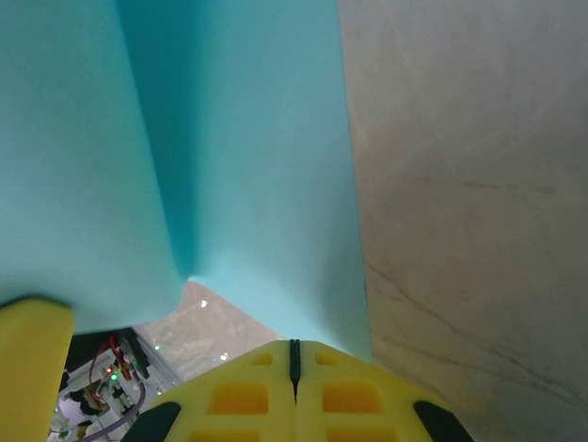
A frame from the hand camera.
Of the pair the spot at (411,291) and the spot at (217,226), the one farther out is the spot at (217,226).
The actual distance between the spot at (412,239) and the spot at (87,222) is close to 0.076 m.
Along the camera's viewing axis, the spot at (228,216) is 0.109 m out.
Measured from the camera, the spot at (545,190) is 0.046 m away.
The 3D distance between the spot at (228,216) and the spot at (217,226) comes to 0.010 m.
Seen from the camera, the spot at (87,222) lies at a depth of 0.090 m.
